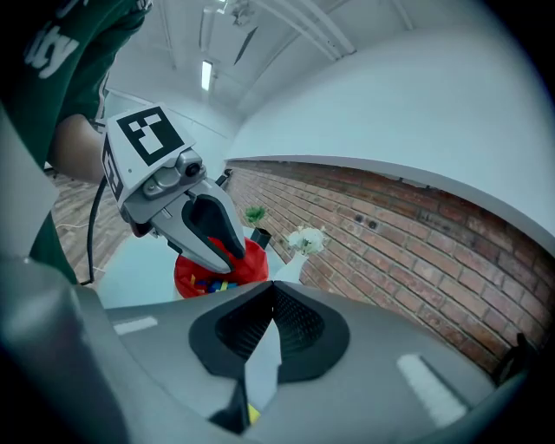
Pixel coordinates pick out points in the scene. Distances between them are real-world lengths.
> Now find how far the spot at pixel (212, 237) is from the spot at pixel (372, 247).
58.8 centimetres.
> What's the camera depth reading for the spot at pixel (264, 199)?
128.5 centimetres.
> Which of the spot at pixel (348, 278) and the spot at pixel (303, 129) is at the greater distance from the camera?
The spot at pixel (303, 129).
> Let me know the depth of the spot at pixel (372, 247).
47.4 centimetres.
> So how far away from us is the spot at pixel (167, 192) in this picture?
10.8 centimetres.
